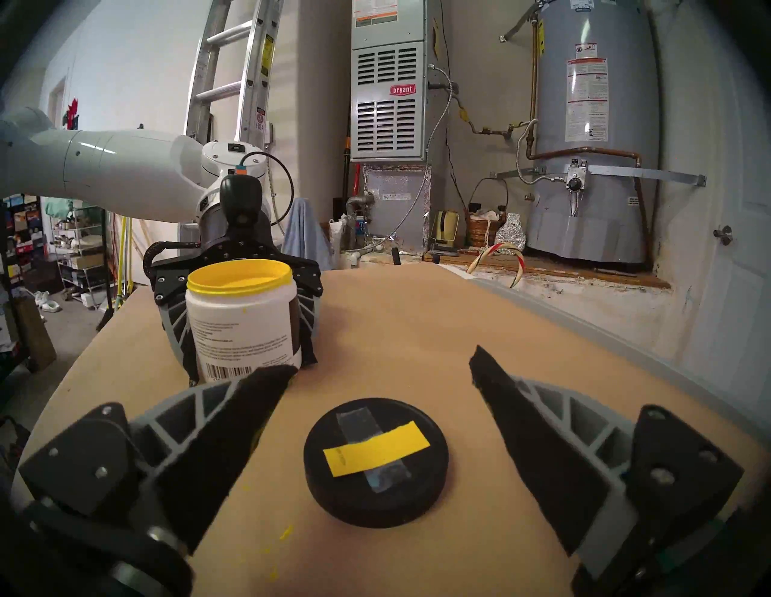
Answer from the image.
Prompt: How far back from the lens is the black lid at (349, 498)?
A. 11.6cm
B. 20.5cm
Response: A

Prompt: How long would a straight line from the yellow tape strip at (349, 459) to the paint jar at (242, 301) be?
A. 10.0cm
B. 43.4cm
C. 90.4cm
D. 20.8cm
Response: A

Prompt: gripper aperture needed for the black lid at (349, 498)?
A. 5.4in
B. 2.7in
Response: B

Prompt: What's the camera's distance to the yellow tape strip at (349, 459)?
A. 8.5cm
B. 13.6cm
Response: B

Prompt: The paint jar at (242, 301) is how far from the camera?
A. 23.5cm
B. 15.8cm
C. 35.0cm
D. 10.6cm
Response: B

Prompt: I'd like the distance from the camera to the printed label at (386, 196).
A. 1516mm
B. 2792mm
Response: A

